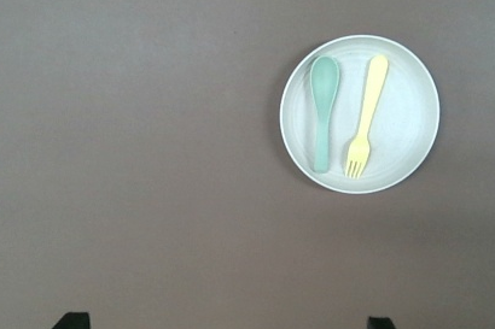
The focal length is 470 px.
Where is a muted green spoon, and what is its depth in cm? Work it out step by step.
Position in the image: (325, 71)
Opposite edges: (324, 57), (324, 171)
Span in the image = 171 − 57 = 114 px
Physical span ≈ 14.7 cm
Depth = focal length × physical span ÷ span in the image = 470 × 14.7 ÷ 114 = 60.6 cm
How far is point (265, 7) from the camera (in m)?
0.596
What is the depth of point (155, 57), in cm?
61.1
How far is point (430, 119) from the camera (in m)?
0.602
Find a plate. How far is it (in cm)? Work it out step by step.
Position in the image: (403, 130)
Opposite edges: (280, 114), (438, 114)
Span in the image = 438 − 280 = 158 px
Physical span ≈ 20.3 cm
Depth = focal length × physical span ÷ span in the image = 470 × 20.3 ÷ 158 = 60.4 cm
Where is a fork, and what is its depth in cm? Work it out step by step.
Position in the image: (357, 156)
Opposite edges: (353, 178), (379, 54)
Span in the image = √((379 − 353)² + (178 − 54)²) = 127 px
Physical span ≈ 16.2 cm
Depth = focal length × physical span ÷ span in the image = 470 × 16.2 ÷ 127 = 60.0 cm
